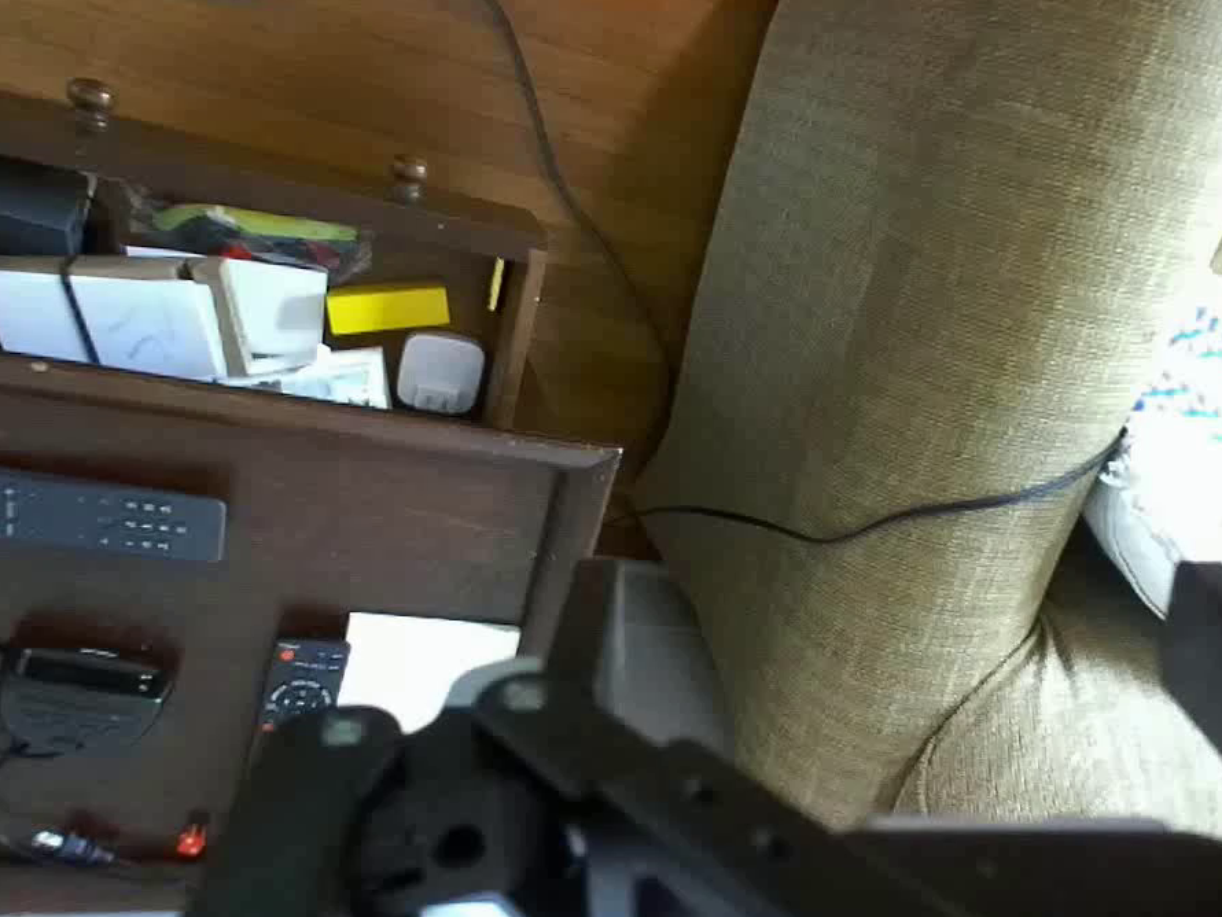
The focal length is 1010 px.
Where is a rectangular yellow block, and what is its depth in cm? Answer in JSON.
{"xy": [387, 306], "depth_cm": 71.5}
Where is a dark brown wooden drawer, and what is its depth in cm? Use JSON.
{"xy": [251, 168], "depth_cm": 63.2}
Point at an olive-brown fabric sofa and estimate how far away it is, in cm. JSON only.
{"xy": [909, 331], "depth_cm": 81.3}
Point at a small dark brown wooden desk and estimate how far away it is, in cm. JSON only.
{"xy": [401, 526], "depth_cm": 70.4}
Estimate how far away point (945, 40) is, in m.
0.845
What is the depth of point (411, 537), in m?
0.710
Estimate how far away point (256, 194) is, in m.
0.621
